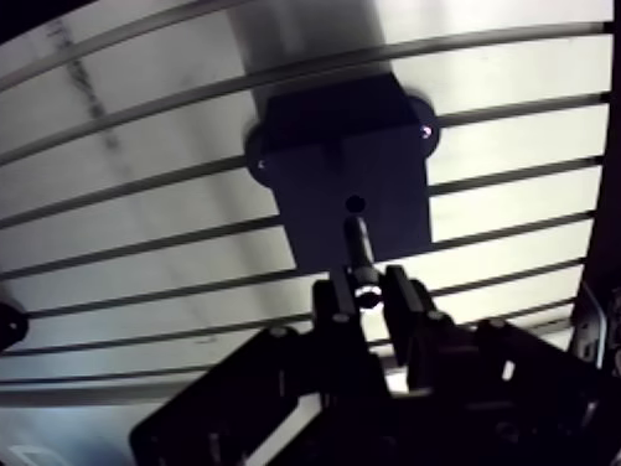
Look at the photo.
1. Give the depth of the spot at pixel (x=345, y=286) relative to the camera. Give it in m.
Approx. 0.159 m.
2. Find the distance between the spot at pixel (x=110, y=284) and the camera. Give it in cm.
Approx. 35.6 cm.
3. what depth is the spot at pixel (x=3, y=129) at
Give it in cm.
Approx. 26.4 cm.
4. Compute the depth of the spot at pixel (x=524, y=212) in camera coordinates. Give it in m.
Approx. 0.326 m.
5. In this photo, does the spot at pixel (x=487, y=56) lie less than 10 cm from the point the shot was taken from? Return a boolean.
False
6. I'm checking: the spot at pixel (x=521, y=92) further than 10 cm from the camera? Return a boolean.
True
